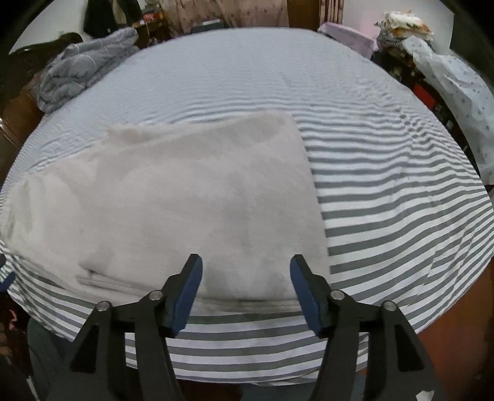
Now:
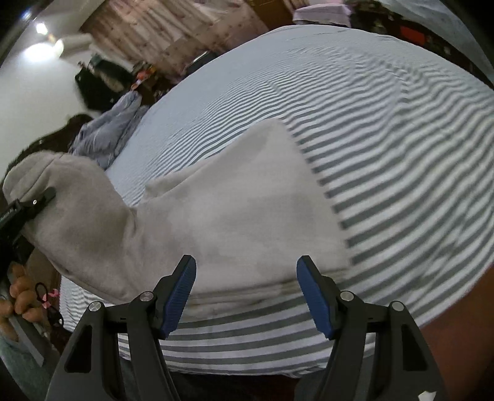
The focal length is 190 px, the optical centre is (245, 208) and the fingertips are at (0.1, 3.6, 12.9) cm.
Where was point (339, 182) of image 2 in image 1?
[333, 207]
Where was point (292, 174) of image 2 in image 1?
[293, 180]
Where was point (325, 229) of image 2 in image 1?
[312, 251]
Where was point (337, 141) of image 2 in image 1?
[339, 164]
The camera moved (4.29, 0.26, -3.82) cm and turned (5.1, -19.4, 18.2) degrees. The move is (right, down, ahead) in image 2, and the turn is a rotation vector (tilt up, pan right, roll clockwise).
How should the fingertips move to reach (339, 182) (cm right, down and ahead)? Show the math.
In image 1: (333, 207)
Lens distortion: small
Corrected for the turn = (333, 207) rotated by (-5.1, 19.4, -18.2) degrees = (425, 179)
Shift in x = 425 - 339 = 86 px
Pixels from centre = 425 - 245 = 180 px
Depth = (focal length * move right - pixels from centre * move ahead) / shift = (190 * 4.29 - 180 * (-3.82)) / 86 = (815.1 - (-687.6)) / 86 = 1502.7 / 86 = 17.5 cm
Right of the camera ≈ 9.5 cm
Down from the camera ≈ -2.6 cm
Offset = (right, down, depth) - fingertips = (9.5, -2.6, 17.5) - (0.1, 3.6, 12.9) = (9.4, -6.2, 4.6) cm
Between the fingers? no
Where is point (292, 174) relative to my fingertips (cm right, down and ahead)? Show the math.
In image 1: (293, 180)
Lens distortion: small
Corrected for the turn = (293, 180) rotated by (-5.1, 19.4, -18.2) degrees = (358, 168)
Shift in x = 358 - 292 = 66 px
Pixels from centre = 358 - 245 = 113 px
Depth = (focal length * move right - pixels from centre * move ahead) / shift = (190 * 4.29 - 113 * (-3.82)) / 66 = (815.1 - (-431.66)) / 66 = 1246.76 / 66 = 18.9 cm
Right of the camera ≈ 4.8 cm
Down from the camera ≈ -3.5 cm
Offset = (right, down, depth) - fingertips = (4.8, -3.5, 18.9) - (0.1, 3.6, 12.9) = (4.7, -7.1, 6.0) cm
Between the fingers? no
